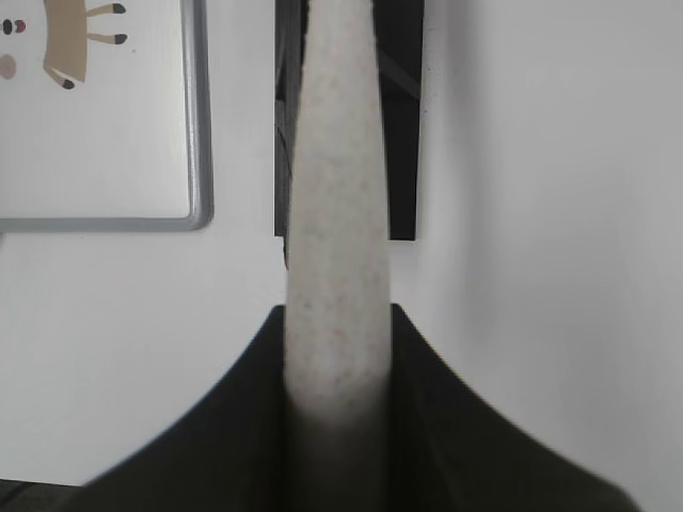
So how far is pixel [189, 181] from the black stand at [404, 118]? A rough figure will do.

About 12 centimeters.

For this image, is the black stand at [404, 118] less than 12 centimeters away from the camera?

No.

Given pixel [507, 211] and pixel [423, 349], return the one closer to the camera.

Pixel [423, 349].

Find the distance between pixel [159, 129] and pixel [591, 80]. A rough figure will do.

About 23 centimeters.

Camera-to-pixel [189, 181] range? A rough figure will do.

About 29 centimeters.

